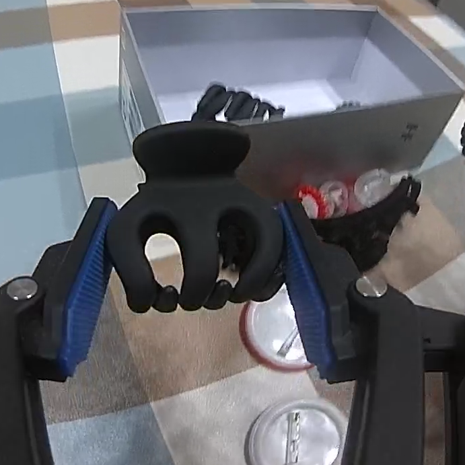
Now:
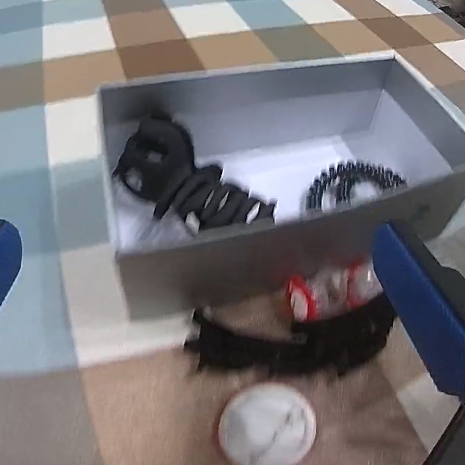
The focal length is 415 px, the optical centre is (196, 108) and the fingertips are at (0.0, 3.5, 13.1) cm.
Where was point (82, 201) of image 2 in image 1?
[96, 124]
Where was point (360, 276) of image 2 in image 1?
[358, 189]
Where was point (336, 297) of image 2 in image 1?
[338, 207]
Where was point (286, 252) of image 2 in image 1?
[295, 160]
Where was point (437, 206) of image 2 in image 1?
[422, 129]
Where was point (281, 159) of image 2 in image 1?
[277, 94]
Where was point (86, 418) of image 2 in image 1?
[115, 320]
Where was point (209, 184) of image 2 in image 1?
[225, 92]
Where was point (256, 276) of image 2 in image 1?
[270, 183]
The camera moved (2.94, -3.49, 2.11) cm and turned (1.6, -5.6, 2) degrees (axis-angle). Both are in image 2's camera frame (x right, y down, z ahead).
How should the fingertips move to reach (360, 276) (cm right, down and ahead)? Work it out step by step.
In image 1: (358, 189)
Lens distortion: too large to triangulate
Depth ≈ 17.7 cm
Right of the camera ≈ 7.9 cm
Down from the camera ≈ 8.1 cm
Offset = (right, down, depth) - fingertips = (7.9, 8.1, 17.7) - (0.0, 3.5, 13.1) = (7.9, 4.6, 4.6) cm
Between the fingers? no
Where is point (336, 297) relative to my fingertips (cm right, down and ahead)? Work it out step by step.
In image 1: (338, 207)
Lens distortion: too large to triangulate
Depth ≈ 17.1 cm
Right of the camera ≈ 6.5 cm
Down from the camera ≈ 8.8 cm
Offset = (right, down, depth) - fingertips = (6.5, 8.8, 17.1) - (0.0, 3.5, 13.1) = (6.5, 5.3, 4.0) cm
Between the fingers? no
